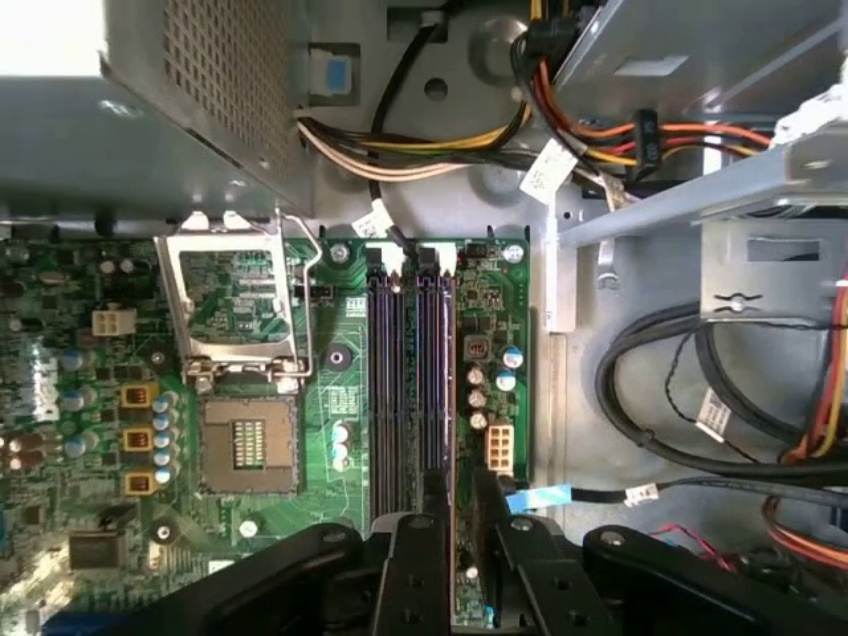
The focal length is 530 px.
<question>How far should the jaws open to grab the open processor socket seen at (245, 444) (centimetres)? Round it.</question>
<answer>4 cm</answer>
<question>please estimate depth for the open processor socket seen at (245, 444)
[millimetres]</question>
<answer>218 mm</answer>
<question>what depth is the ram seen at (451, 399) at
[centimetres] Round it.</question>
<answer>19 cm</answer>
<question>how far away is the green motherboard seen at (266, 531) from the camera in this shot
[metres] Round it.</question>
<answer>0.22 m</answer>
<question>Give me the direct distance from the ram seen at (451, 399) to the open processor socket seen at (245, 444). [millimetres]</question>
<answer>91 mm</answer>
